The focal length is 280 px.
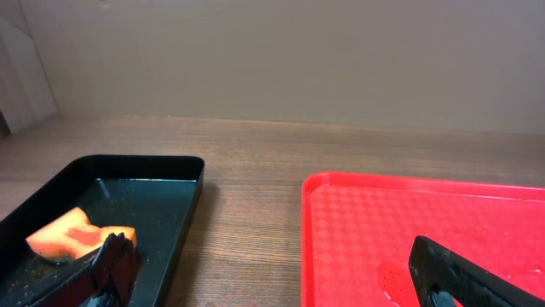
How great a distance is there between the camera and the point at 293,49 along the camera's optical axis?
1.780ft

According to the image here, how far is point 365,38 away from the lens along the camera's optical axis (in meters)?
0.526

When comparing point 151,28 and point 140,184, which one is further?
point 151,28

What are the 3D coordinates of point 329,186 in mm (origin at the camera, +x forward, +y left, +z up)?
(410, -84, -47)

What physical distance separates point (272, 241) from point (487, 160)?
435 mm

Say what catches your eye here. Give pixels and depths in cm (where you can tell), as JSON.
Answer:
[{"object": "black tray", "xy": [184, 212]}, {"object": "red tray", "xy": [409, 205], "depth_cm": 37.8}]

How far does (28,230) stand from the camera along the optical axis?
0.306 meters

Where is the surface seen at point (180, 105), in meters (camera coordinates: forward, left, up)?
(0.619, 0.209, 0.110)

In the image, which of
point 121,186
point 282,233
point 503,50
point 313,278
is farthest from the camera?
point 503,50

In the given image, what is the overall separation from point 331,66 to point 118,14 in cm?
43.0

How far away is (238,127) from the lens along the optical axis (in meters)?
0.591

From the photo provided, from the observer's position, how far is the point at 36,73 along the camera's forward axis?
1.925ft

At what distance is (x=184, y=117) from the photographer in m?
0.630

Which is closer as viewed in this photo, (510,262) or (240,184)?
(510,262)

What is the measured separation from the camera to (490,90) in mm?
561

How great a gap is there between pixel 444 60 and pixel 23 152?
795mm

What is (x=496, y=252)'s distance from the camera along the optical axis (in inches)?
12.23

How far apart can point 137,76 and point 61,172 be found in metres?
0.306
